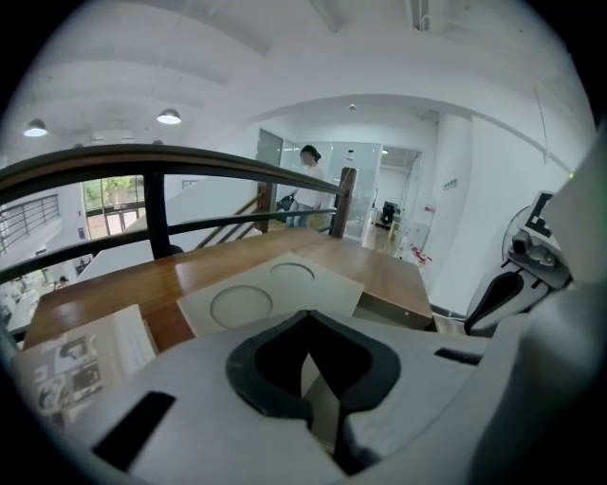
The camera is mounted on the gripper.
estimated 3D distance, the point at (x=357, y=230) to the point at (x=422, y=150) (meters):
2.50
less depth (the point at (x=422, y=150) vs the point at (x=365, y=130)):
point at (x=422, y=150)
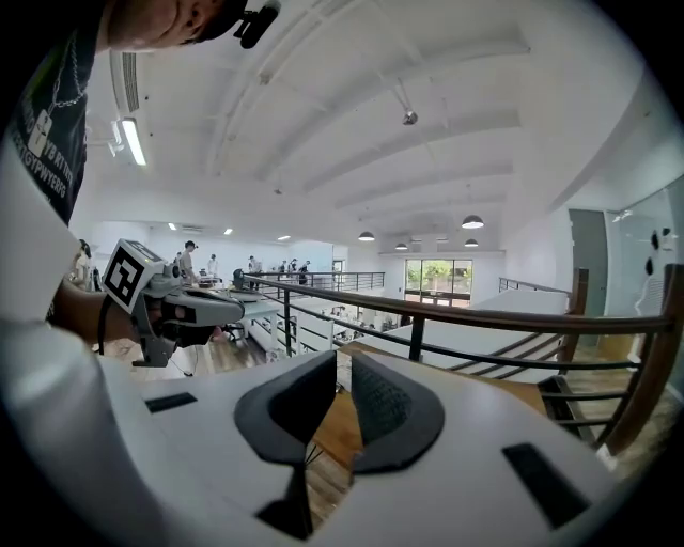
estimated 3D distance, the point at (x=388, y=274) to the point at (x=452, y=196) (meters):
3.95
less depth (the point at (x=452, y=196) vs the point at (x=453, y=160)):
point at (x=453, y=160)
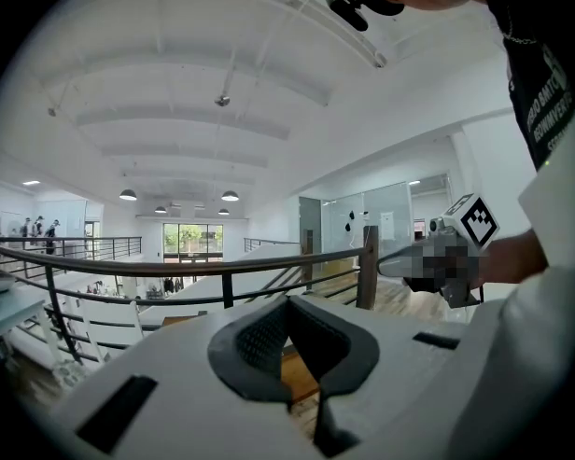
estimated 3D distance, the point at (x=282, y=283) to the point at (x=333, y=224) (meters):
3.06
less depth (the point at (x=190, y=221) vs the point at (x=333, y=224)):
point at (x=333, y=224)
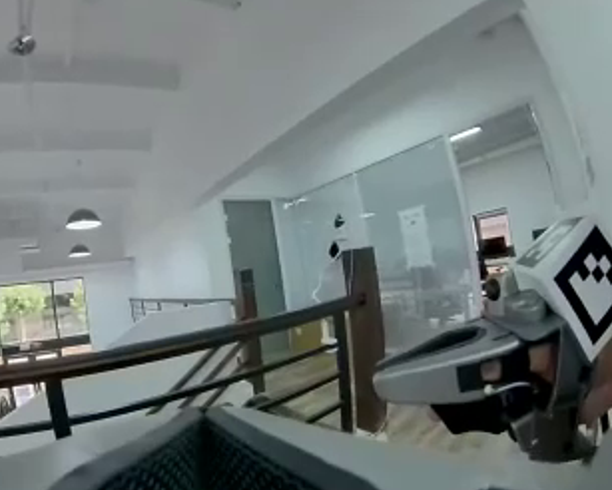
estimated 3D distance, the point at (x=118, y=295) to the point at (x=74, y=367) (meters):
5.87
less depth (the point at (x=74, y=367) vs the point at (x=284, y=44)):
point at (x=74, y=367)
